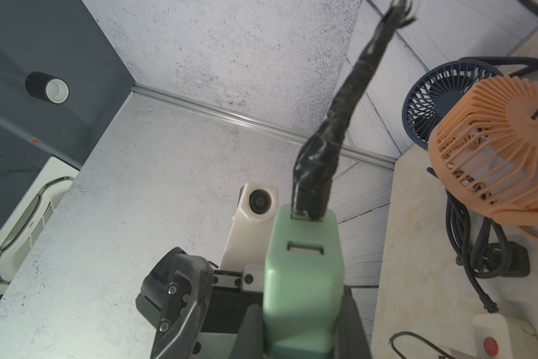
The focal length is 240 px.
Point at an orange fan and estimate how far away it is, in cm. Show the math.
Pixel: (518, 165)
Endpoints: (523, 225), (524, 79)
Size in pixels = √((524 − 523)² + (225 − 79)²) = 146 px
True size ≈ 12.5 cm
Distance from the camera = focal length × true size ÷ size in pixels = 240 × 12.5 ÷ 146 = 20.5 cm
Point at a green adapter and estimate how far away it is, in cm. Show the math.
Pixel: (314, 287)
Endpoints: (264, 284), (343, 290)
Size in pixels = √((343 − 264)² + (290 − 284)²) = 79 px
True size ≈ 2.4 cm
Distance from the camera = focal length × true size ÷ size in pixels = 240 × 2.4 ÷ 79 = 7.3 cm
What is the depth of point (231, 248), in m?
0.205
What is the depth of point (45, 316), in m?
0.591
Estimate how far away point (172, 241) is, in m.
0.661
